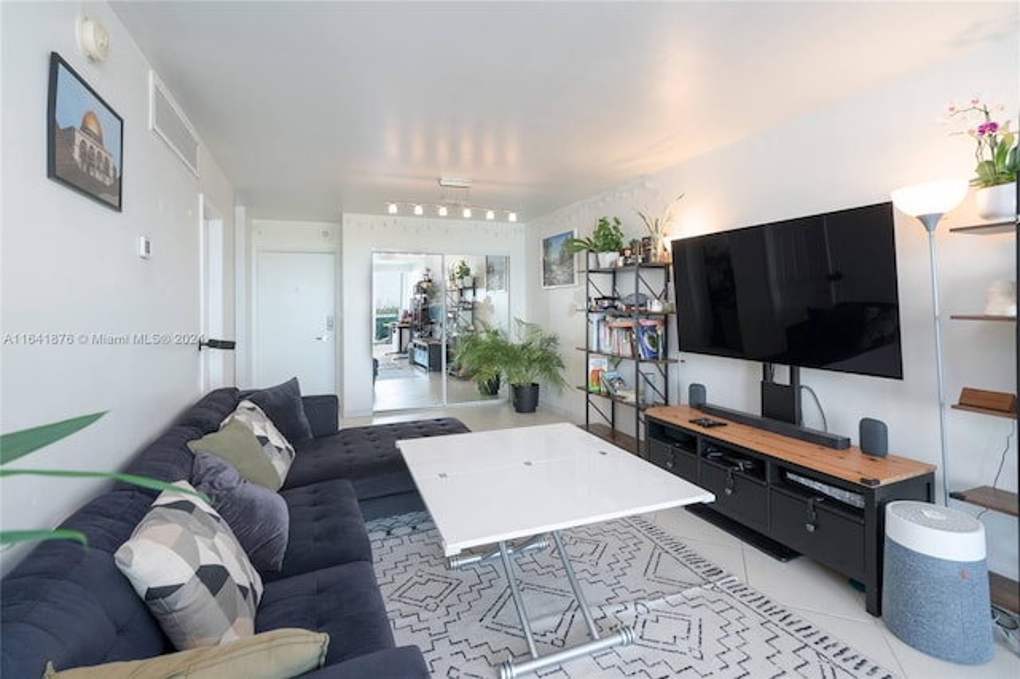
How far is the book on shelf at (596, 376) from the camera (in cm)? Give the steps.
Edge pixels: (598, 356), (598, 392)
True size: about 34.2 cm
Apparent size = 392 - 356 = 36 px
Focal length: about 480 px
Distance from the camera = focal length * true size / apparent size = 480 * 34.2 / 36 = 456.0 cm
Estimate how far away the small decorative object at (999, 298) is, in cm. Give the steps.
Edge pixels: (1001, 280), (1001, 316)
True size: about 14.1 cm
Apparent size = 316 - 280 = 36 px
Distance from the camera = focal length * true size / apparent size = 480 * 14.1 / 36 = 188.0 cm
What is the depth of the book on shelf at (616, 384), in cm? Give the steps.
Edge pixels: (604, 371), (631, 402)
True size: about 36.8 cm
Apparent size = sqrt((631 - 604)^2 + (402 - 371)^2) = 41 px
Distance from the camera = focal length * true size / apparent size = 480 * 36.8 / 41 = 430.8 cm
